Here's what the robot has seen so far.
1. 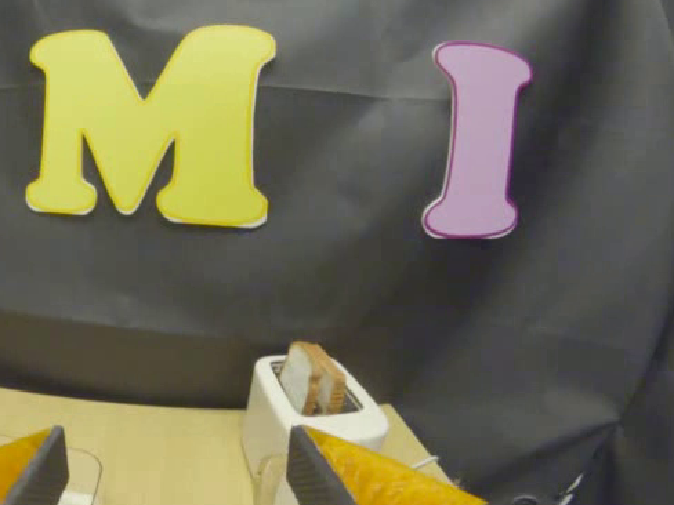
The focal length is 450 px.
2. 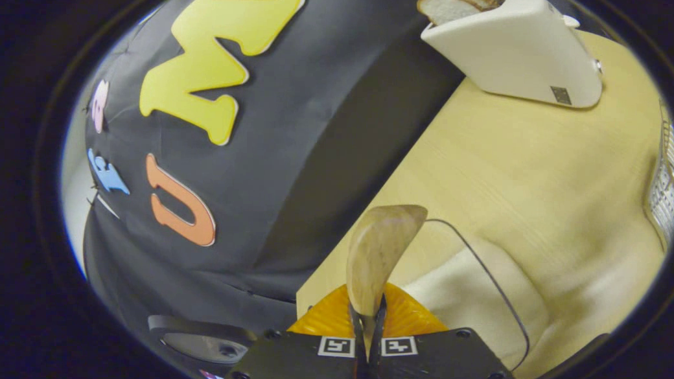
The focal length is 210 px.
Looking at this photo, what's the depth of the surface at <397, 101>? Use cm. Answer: About 34.8cm.
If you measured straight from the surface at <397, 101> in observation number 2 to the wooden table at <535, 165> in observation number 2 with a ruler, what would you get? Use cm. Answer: About 26.5cm.
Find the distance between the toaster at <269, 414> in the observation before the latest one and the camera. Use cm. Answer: About 47.9cm.
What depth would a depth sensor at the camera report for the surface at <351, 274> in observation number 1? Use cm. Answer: About 61.5cm.
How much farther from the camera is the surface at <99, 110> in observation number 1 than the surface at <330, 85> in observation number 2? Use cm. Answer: 20.0cm.
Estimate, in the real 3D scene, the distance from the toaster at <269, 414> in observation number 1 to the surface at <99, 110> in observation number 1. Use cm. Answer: About 48.7cm.
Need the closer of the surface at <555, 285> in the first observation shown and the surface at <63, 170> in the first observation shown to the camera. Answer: The surface at <63, 170> in the first observation shown.
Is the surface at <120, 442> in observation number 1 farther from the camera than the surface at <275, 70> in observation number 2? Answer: Yes.
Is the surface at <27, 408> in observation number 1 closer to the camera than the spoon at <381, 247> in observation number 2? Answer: No.
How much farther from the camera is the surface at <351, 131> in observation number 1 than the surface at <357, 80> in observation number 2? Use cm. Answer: 26.1cm.
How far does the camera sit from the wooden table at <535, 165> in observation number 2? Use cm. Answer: About 17.0cm.
